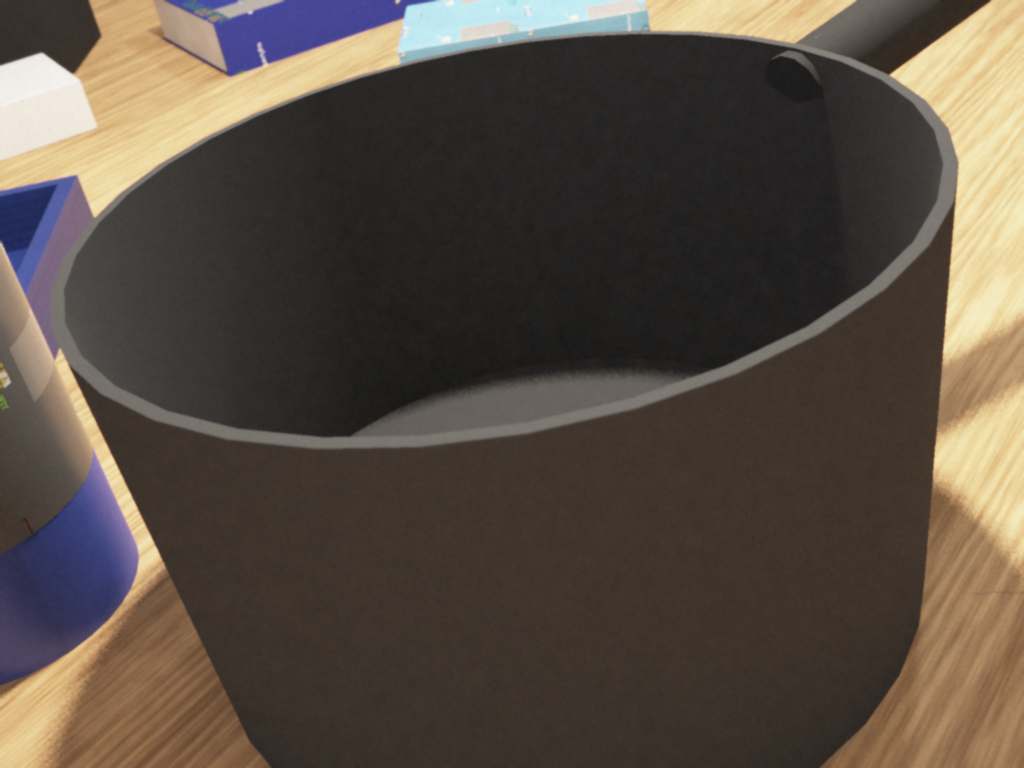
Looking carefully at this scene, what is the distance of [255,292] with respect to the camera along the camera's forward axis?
13.49 inches

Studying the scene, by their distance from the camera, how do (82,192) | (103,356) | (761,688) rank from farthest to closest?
(82,192), (103,356), (761,688)

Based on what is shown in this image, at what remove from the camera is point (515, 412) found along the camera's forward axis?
38.3 cm

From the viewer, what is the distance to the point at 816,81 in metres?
0.300

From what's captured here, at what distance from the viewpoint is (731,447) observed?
194 millimetres

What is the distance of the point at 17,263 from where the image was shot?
21.82 inches

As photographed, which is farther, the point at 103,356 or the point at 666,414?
the point at 103,356

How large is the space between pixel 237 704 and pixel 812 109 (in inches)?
8.23

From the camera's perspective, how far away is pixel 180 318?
31.6cm

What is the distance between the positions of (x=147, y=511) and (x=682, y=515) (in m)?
0.111

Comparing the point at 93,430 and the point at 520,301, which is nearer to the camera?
the point at 520,301

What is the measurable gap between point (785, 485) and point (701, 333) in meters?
0.178

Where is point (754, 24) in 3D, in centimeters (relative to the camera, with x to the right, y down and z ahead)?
(14.1, -20.9, 67.7)

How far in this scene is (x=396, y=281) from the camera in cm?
37.6

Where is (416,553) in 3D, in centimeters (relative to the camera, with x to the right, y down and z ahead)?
(-1.6, 2.9, 19.8)

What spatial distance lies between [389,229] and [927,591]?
0.190 meters

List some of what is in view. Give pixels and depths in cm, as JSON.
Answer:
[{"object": "pot", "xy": [523, 301], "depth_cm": 39.1}]

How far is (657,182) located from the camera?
1.174ft
